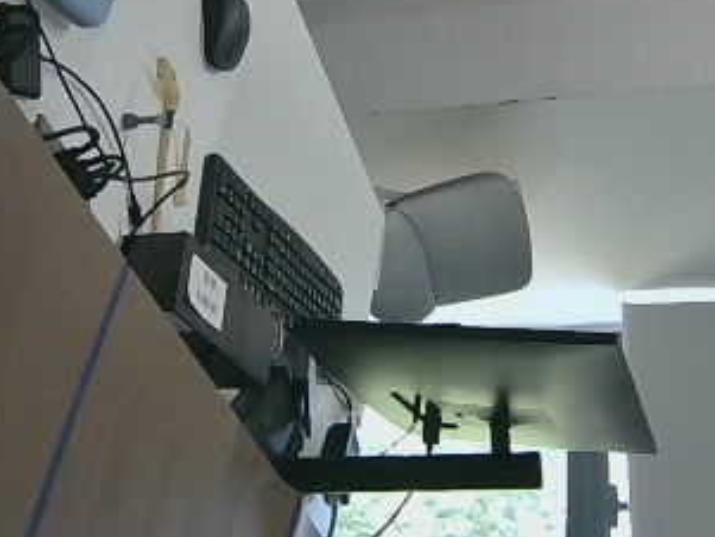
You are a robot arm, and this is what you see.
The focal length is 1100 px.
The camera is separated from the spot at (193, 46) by 121.7 centimetres.
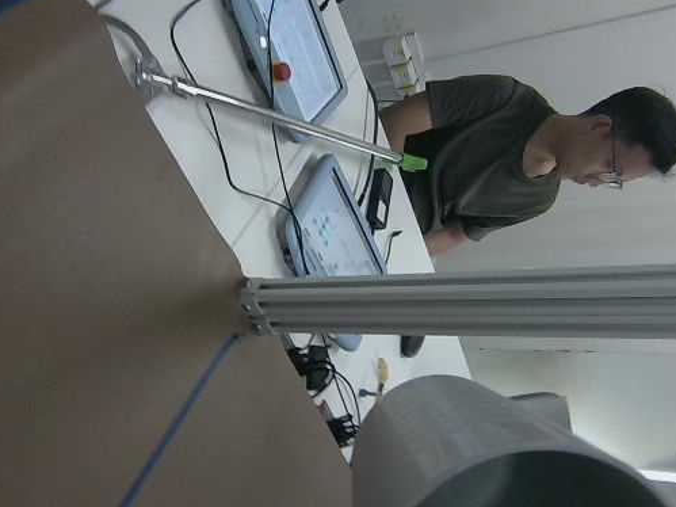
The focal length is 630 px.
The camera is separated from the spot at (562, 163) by 152.5 centimetres.
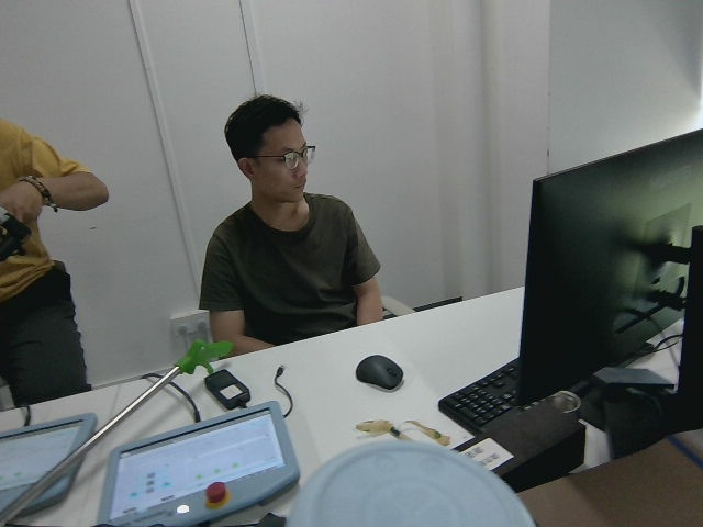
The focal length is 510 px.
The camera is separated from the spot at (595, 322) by 70.8 centimetres.
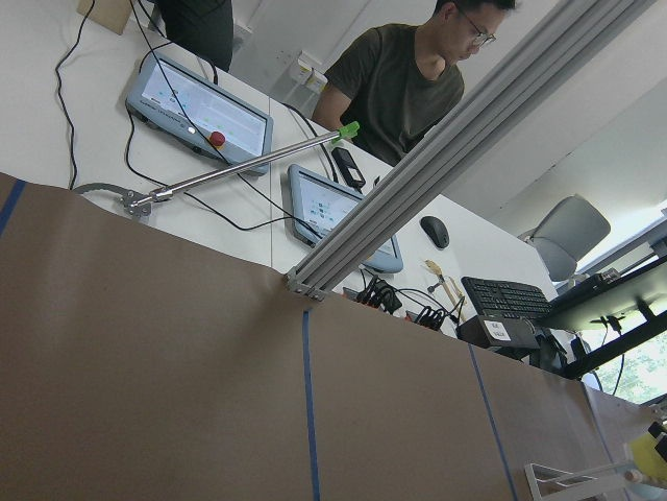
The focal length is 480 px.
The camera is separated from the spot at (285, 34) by 238.6 centimetres.
